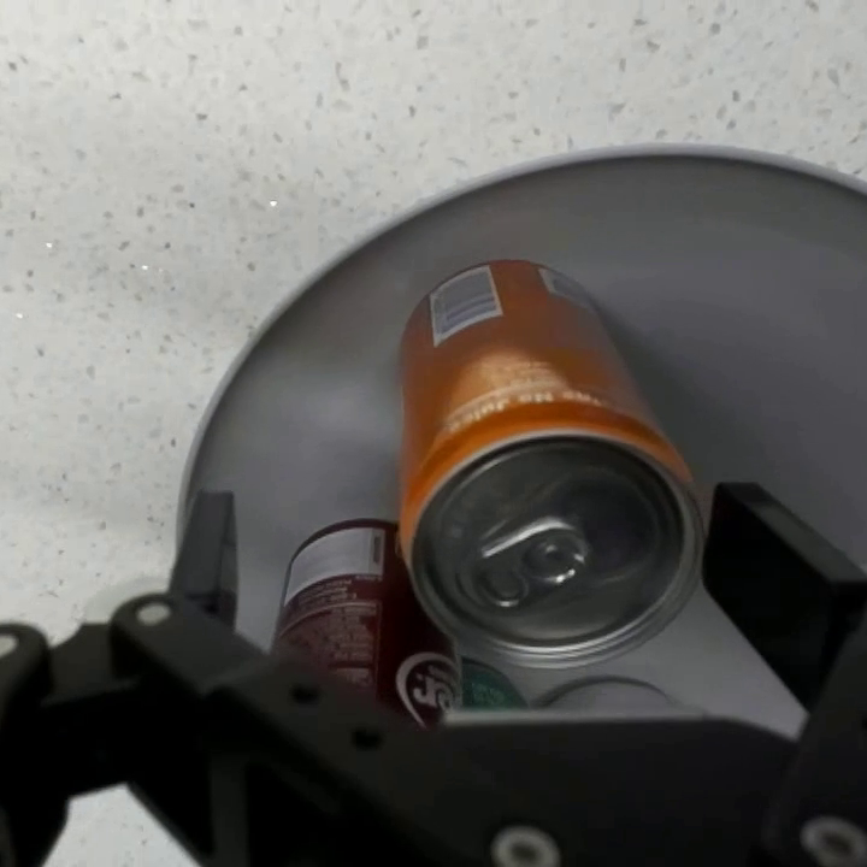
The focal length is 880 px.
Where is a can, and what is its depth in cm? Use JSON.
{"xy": [553, 534], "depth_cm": 16.7}
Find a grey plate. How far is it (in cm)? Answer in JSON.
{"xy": [825, 335], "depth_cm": 24.7}
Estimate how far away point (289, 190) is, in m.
0.24
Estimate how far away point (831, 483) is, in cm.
26.9
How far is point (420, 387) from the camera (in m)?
0.20
